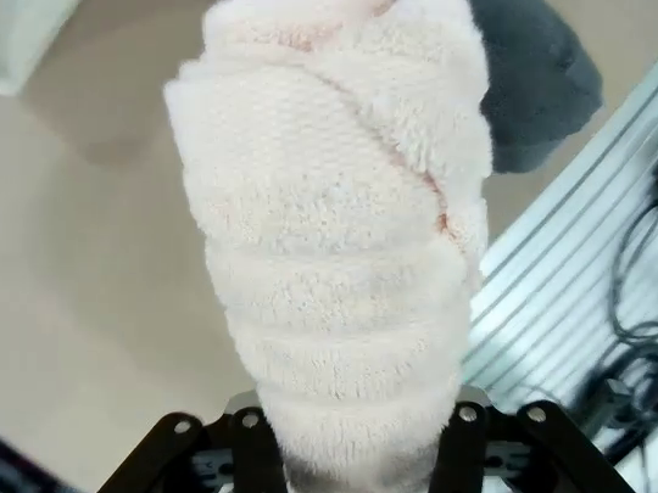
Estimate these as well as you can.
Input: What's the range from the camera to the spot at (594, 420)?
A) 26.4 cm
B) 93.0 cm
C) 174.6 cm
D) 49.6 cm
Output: D) 49.6 cm
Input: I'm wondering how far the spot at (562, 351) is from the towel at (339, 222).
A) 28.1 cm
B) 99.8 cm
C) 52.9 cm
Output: C) 52.9 cm
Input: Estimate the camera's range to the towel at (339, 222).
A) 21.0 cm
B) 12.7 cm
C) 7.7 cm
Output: C) 7.7 cm
